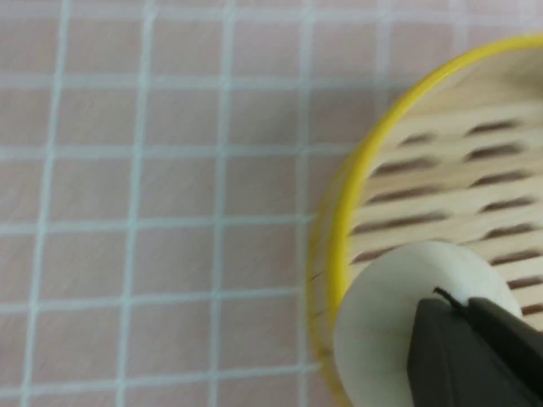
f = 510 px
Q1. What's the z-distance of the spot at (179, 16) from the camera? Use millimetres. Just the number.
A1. 287

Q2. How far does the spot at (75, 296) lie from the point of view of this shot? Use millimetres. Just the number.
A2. 261

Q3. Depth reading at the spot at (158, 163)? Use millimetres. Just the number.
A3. 276

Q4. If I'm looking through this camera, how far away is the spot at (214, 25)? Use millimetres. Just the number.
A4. 289

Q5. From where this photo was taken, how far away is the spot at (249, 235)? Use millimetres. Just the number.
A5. 276

